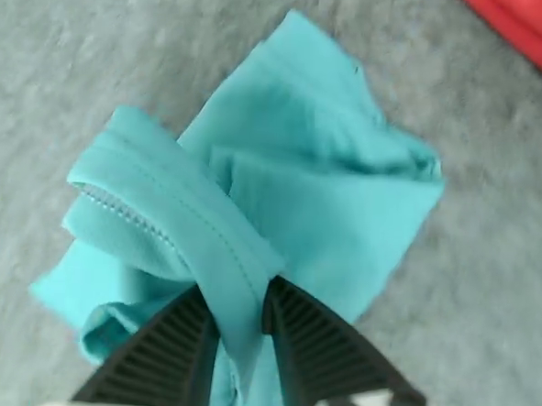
how far behind the surface at (490, 217), depth-wise, is the surface at (34, 192)?
approx. 3.7 centimeters
distance the surface at (537, 125) and the surface at (490, 217)
approx. 5.0 centimeters
Any idea how far the surface at (91, 124) is from the surface at (34, 192)?
approx. 5.2 centimeters
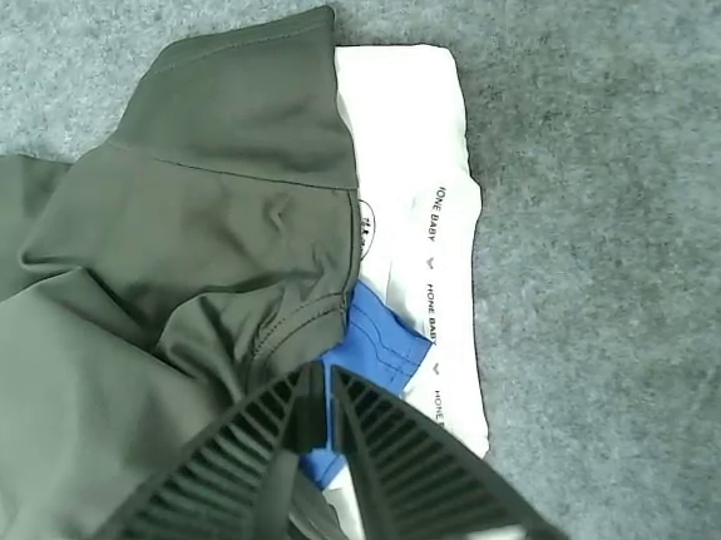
how far behind the surface at (610, 51), depth-wise, is the surface at (18, 79)?
approx. 5.0 centimeters
distance the surface at (346, 24) and the surface at (202, 192)
approx. 10.5 centimeters
Any idea how far the surface at (18, 79) is from the surface at (100, 424)?
approx. 19.9 centimeters
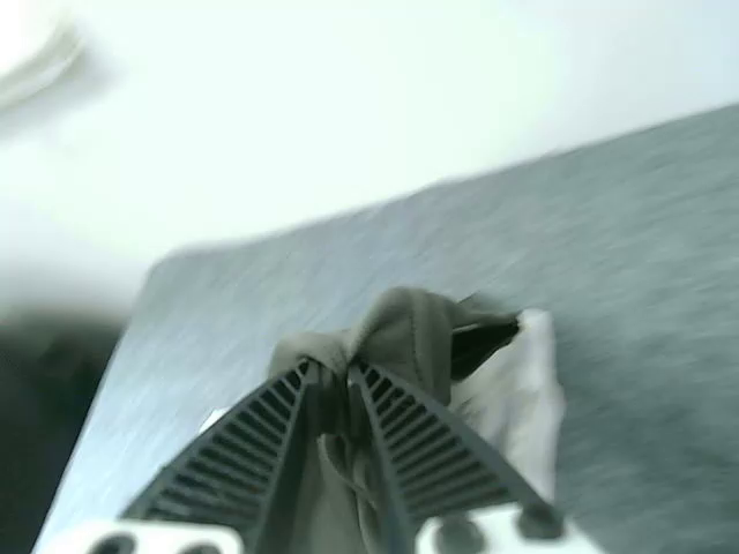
distance the surface at (94, 163) and the surface at (262, 406)
approx. 56.5 centimeters
Any idea how far the surface at (247, 233) is from the surface at (692, 174)?
approx. 46.3 centimeters
